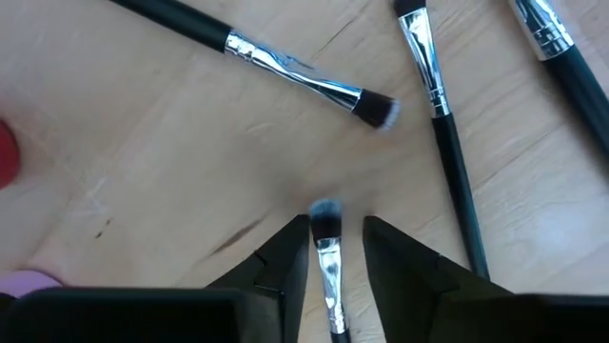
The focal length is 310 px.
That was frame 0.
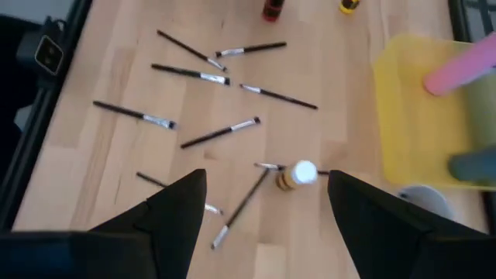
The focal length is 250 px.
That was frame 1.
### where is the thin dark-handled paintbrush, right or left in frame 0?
right

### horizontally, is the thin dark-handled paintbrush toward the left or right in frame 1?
left

